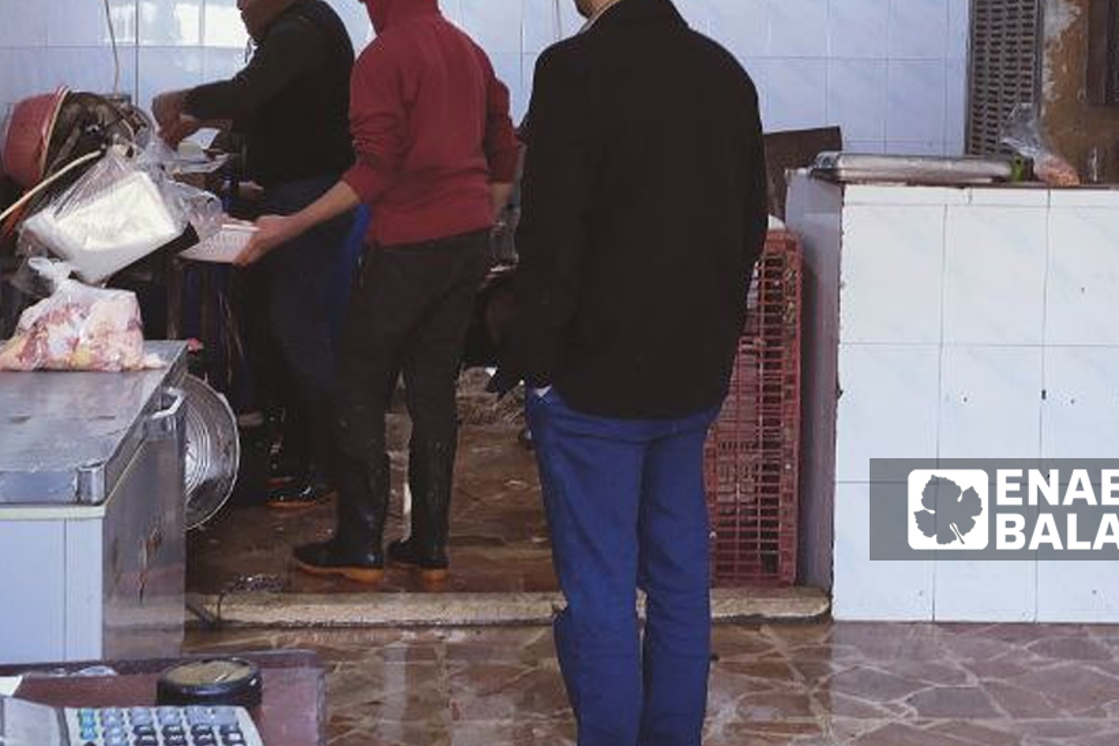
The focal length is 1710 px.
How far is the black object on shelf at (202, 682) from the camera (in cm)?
152.3
